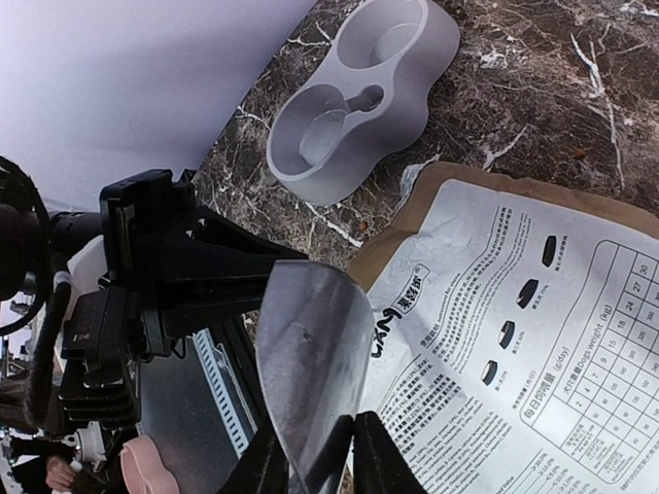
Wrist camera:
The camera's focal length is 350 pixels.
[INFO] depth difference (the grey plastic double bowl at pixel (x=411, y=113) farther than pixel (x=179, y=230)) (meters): 0.166
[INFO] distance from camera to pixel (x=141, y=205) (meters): 0.164
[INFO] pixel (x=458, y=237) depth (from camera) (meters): 0.243
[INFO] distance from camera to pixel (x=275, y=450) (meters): 0.068
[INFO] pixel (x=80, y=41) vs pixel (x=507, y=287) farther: pixel (x=80, y=41)
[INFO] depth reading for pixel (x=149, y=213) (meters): 0.171
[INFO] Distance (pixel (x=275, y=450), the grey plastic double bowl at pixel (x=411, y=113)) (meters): 0.344
